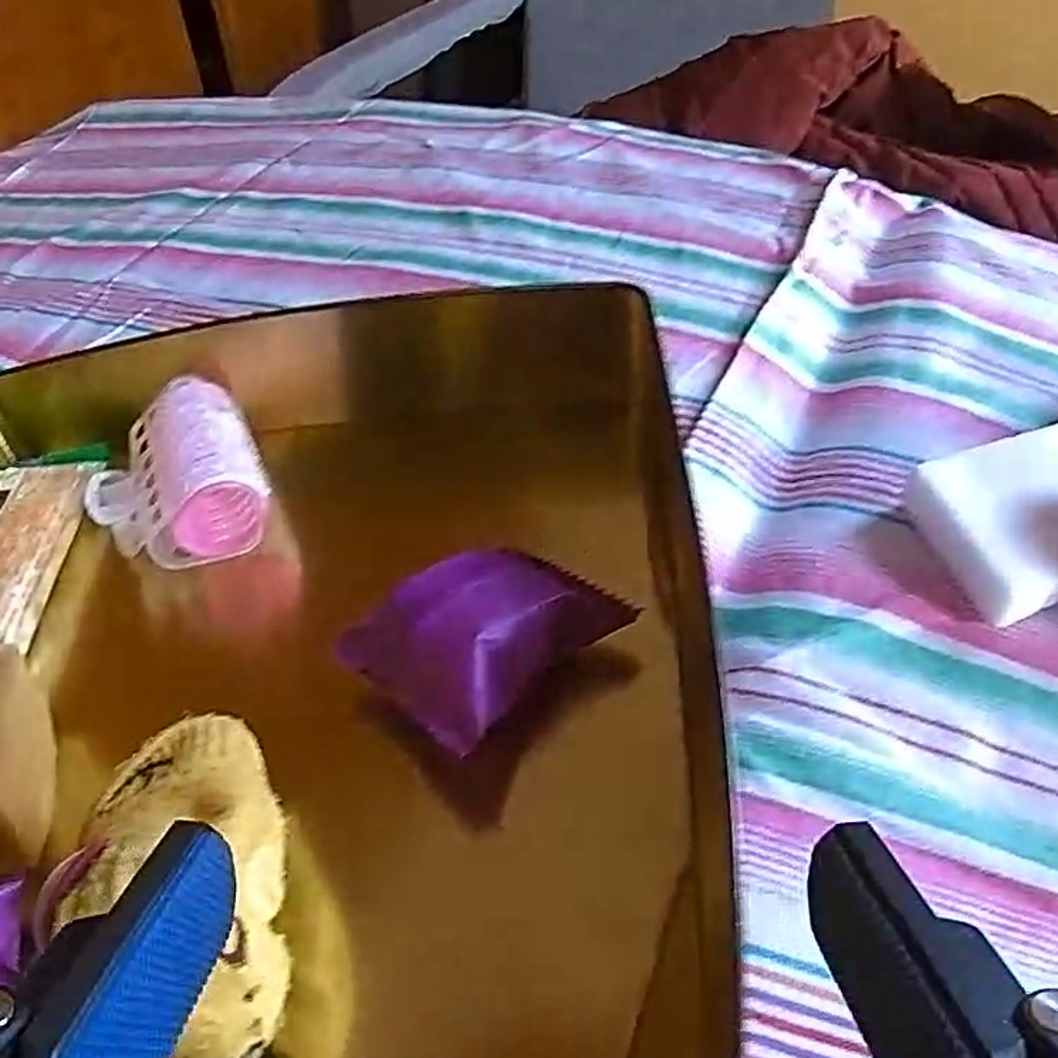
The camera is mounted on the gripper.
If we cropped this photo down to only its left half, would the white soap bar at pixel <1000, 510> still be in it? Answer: no
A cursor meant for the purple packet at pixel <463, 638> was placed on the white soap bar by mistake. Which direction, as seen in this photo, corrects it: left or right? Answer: left
